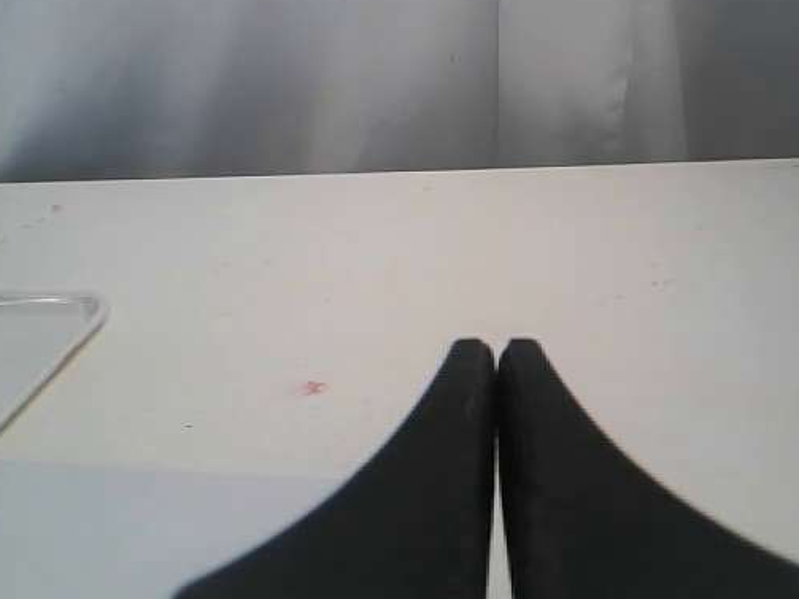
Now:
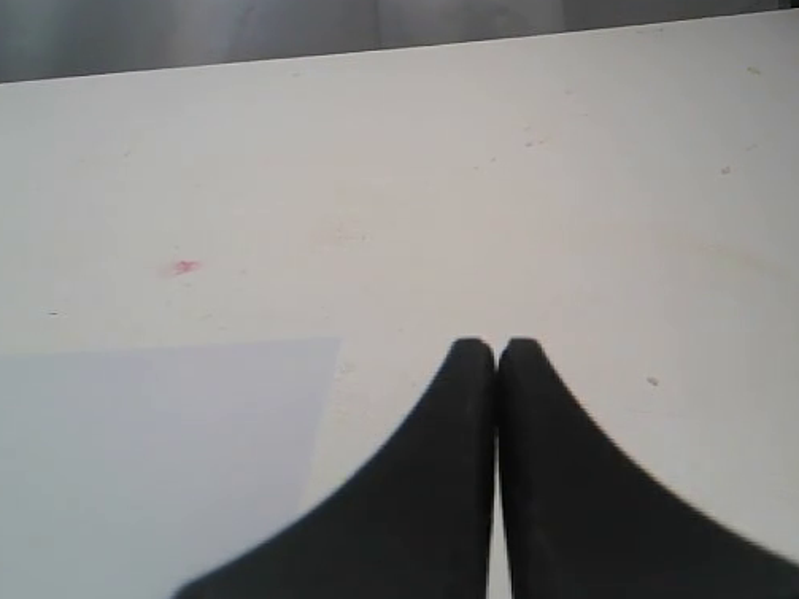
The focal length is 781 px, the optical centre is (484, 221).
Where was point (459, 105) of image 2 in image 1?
[583, 235]
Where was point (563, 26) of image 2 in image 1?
[687, 155]
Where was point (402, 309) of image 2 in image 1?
hidden
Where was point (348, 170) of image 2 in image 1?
[470, 299]
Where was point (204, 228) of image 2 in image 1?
[327, 351]
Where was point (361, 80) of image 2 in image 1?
[485, 201]
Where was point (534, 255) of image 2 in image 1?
[663, 415]
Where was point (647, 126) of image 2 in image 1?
[783, 274]
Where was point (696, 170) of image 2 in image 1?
out of view
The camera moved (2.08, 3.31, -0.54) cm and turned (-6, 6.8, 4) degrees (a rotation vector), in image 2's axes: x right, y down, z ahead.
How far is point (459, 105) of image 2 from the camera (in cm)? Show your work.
In image 1: (583, 235)
Lens distortion: small
With the camera's turn undone = (583, 235) rotated by (6, -6.8, -4) degrees = (488, 150)
Parallax in y = 150 - 105 = 45 px
Pixels from centre = 150 - 221 = -71 px
Depth = (focal length · move down - pixels from centre · move ahead) / parallax = (781 · 3.31 - (-71) · (-0.54)) / 45 = (2585.11 - 38.34) / 45 = 2546.77 / 45 = 56.6 cm
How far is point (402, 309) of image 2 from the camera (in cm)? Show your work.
In image 1: hidden, so can't triangulate
Depth ≈ 39.9 cm
